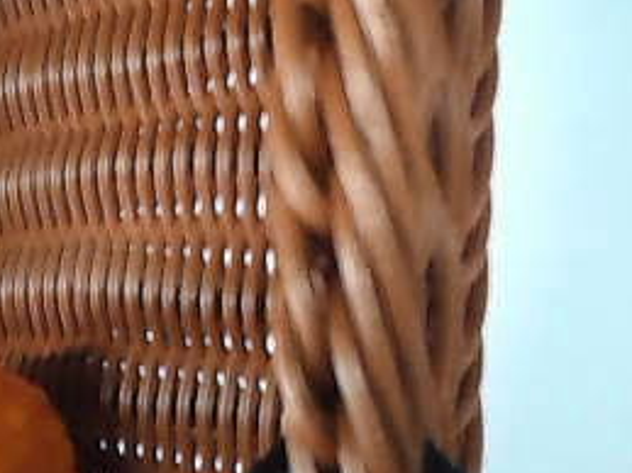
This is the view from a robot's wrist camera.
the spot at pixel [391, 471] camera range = 0.10 m
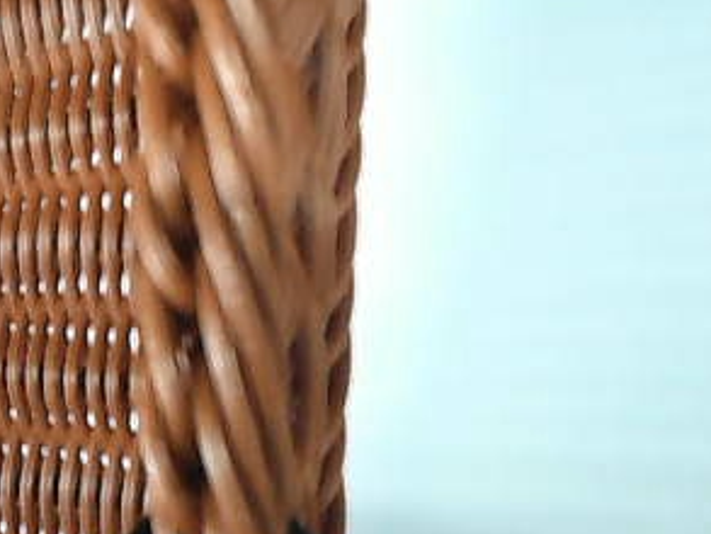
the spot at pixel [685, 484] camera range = 0.31 m
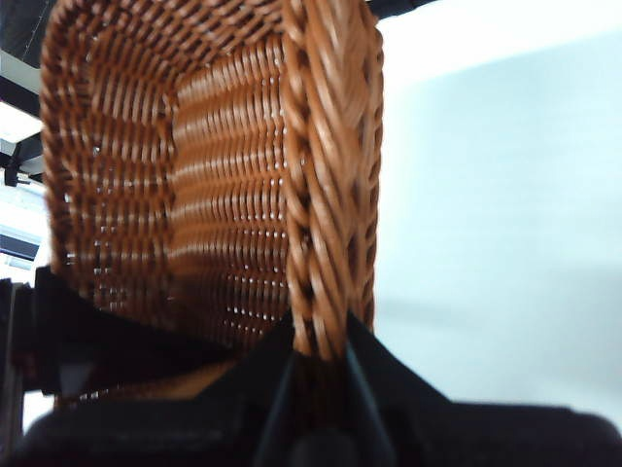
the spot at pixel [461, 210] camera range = 0.34 m
